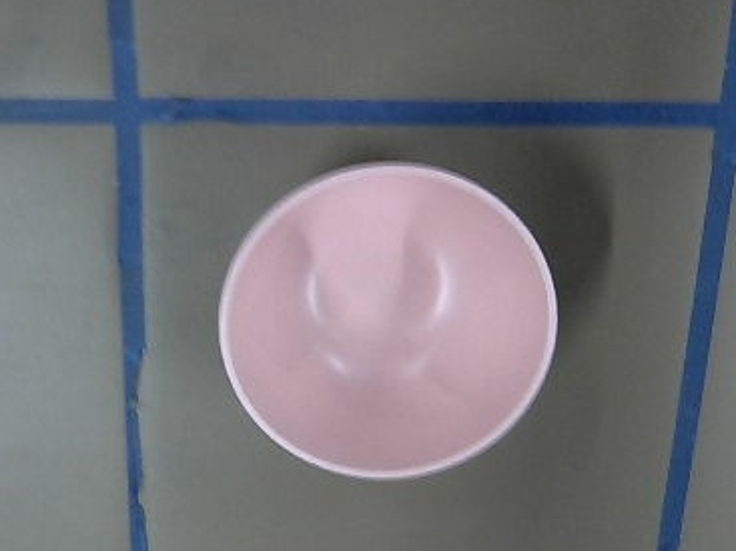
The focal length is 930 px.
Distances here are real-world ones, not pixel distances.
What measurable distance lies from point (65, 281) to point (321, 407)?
0.385ft

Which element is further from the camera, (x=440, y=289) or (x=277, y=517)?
(x=277, y=517)

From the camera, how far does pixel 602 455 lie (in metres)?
0.412

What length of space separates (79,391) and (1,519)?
7.3 cm

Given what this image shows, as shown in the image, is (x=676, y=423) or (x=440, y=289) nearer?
(x=440, y=289)

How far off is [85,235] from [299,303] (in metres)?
0.091

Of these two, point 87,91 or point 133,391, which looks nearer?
point 87,91

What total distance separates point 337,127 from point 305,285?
0.217ft

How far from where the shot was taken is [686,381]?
40.3 cm

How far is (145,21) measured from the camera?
13.77 inches

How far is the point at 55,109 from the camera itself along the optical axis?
1.172 feet

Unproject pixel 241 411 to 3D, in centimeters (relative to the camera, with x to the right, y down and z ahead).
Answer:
(-5.5, 5.9, 39.9)

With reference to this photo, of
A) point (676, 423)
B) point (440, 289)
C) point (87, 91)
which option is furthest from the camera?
point (676, 423)

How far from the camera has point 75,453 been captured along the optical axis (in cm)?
39.9

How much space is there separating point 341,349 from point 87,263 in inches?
4.38

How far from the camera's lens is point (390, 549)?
0.421 m

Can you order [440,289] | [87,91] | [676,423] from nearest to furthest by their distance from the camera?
[87,91] → [440,289] → [676,423]

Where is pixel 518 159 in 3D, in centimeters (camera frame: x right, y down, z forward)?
(5.9, -4.6, 37.3)

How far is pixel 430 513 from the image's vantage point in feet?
1.367

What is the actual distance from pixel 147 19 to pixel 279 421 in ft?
0.527

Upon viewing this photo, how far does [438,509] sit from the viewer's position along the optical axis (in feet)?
1.365

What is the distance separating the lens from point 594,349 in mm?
398

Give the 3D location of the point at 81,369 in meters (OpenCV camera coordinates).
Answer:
(-0.121, 0.040, 0.389)
